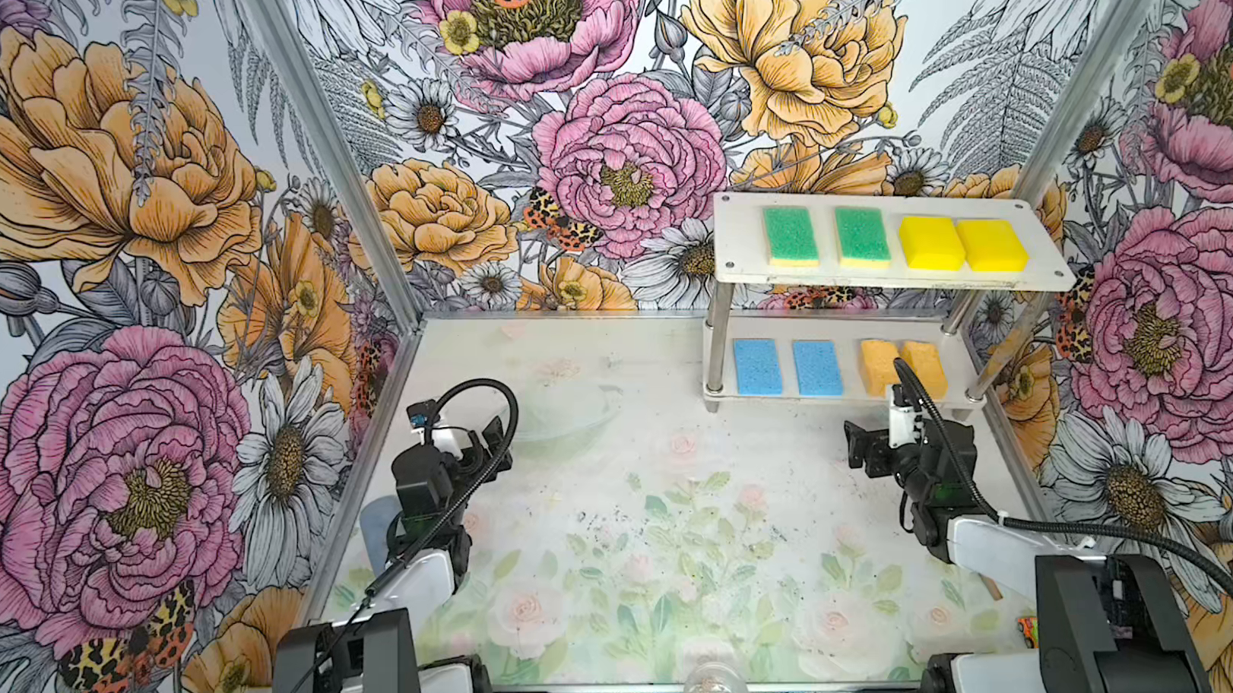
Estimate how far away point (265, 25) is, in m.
0.812
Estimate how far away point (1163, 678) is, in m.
0.432
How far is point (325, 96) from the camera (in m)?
0.925
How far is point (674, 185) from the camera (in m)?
1.058
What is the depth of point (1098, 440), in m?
0.898
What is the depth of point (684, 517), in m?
0.950
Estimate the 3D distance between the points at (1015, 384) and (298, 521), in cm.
128.0
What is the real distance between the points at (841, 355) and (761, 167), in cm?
37.6
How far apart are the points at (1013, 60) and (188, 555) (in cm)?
133.1
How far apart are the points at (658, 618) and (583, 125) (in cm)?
79.2
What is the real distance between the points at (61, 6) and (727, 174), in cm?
84.4
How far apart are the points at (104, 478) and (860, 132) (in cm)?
111.1
